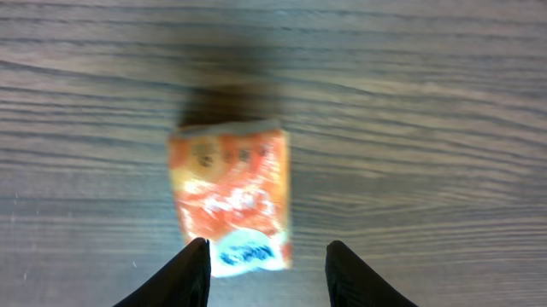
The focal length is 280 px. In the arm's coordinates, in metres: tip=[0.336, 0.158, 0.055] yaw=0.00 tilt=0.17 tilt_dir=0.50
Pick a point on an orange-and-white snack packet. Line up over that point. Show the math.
Orange-and-white snack packet: pixel (228, 157)
Going straight down, the gripper lands at: (260, 205)
Offset right in the image ≈ -0.014 m
Offset up in the image ≈ 0.023 m
Image right, in the arm's axes = (cos(yaw), sin(yaw)) = (cos(0.00), sin(0.00)) = (1.000, 0.000)
Image up, in the arm's axes = (-sin(yaw), cos(yaw)) = (0.000, 1.000)
Move = offset right × image right + offset up × image up = -0.014 × (1.000, 0.000) + 0.023 × (0.000, 1.000) = (-0.014, 0.023) m
New position = tip + move = (0.336, 0.158) + (-0.014, 0.023) = (0.322, 0.181) m
Length of the move = √((-0.014)² + 0.023²) = 0.027 m
Lined up to begin with (within 0.02 m)? 0.027 ≥ 0.02, so no
